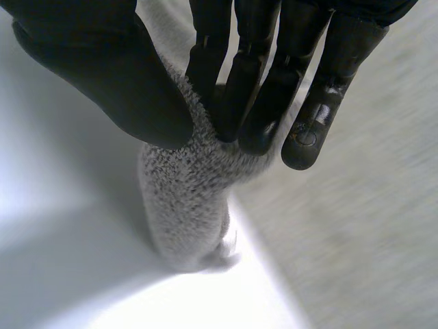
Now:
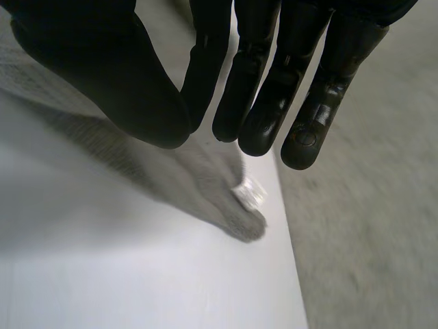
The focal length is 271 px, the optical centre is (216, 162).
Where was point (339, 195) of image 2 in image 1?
[284, 187]
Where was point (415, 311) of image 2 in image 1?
[374, 263]
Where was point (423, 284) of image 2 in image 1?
[373, 239]
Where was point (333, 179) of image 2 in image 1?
[273, 174]
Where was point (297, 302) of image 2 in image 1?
[282, 297]
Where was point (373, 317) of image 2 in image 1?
[346, 282]
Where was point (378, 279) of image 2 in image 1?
[340, 249]
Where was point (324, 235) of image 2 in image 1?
[284, 227]
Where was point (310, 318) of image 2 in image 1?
[297, 304]
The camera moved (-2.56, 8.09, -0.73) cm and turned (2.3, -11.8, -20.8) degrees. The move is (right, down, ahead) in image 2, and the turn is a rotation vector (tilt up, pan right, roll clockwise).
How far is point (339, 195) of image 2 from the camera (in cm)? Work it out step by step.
In image 1: (284, 187)
Lens distortion: small
With the camera's turn undone = (284, 187) rotated by (-2.3, 11.8, 20.8) degrees = (330, 235)
Disparity in y = 235 - 195 = 40 px
Pixels from centre = 235 - 162 = 73 px
Depth = (focal length · move down - pixels from centre · move ahead) / disparity = (271 · 8.09 - 73 · (-0.73)) / 40 = (2192.39 - (-53.29)) / 40 = 2245.68 / 40 = 56.1 cm
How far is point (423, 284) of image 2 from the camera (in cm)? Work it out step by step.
In image 1: (373, 239)
Lens distortion: small
With the camera's turn undone = (373, 239) rotated by (-2.3, 11.8, 20.8) degrees = (412, 334)
Disparity in y = 334 - 284 = 50 px
Pixels from centre = 334 - 162 = 172 px
Depth = (focal length · move down - pixels from centre · move ahead) / disparity = (271 · 8.09 - 172 · (-0.73)) / 50 = (2192.39 - (-125.56)) / 50 = 2317.95 / 50 = 46.4 cm
